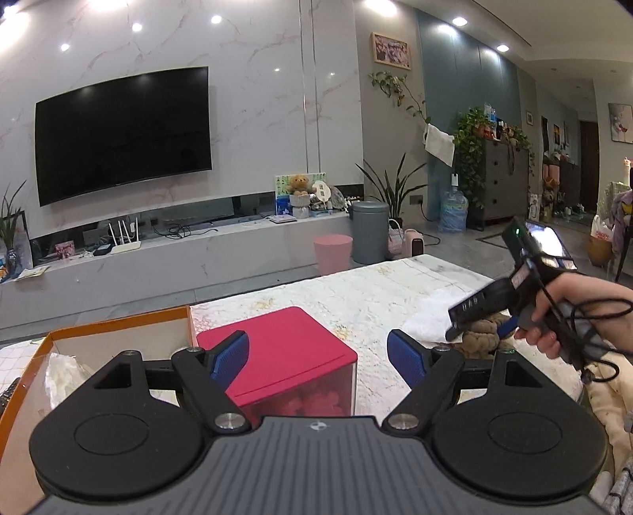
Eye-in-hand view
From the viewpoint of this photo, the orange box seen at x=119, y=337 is 0.30 metres away.
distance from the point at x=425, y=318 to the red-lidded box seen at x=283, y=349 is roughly 0.25 metres
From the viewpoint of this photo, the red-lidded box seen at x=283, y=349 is 0.25 metres away.
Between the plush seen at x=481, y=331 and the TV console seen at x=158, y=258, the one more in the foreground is the plush.
